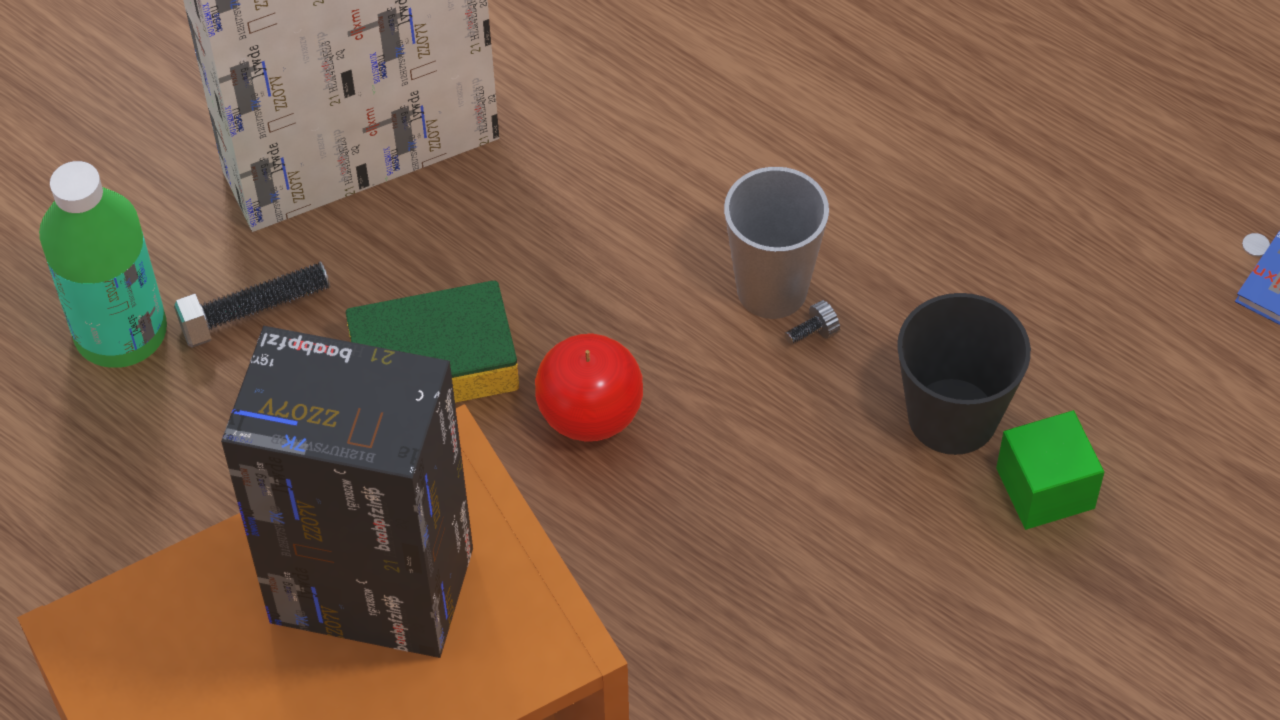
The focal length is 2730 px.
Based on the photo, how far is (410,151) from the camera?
6.105ft

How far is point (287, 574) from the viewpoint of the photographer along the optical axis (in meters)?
1.281

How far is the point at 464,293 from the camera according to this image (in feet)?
5.841

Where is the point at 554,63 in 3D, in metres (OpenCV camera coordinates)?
(-0.060, -0.210, 1.931)

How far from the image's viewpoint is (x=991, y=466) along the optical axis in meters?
1.748

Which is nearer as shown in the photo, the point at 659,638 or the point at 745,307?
the point at 659,638

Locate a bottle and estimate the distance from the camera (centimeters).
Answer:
(101,269), 170.4 centimeters

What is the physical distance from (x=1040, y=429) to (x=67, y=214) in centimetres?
61.8

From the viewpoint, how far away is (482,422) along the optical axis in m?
1.770

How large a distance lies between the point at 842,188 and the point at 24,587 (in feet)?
1.988

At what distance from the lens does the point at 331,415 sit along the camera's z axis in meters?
1.193

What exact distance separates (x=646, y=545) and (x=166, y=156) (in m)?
0.453

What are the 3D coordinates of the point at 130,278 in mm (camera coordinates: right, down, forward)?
(-322, -52, 1728)

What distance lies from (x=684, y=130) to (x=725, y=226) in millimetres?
87

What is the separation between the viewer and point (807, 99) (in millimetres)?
1911

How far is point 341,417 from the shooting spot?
3.912ft

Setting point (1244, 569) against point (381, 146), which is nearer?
point (1244, 569)

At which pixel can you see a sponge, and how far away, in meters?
(447, 334), 1.763 meters
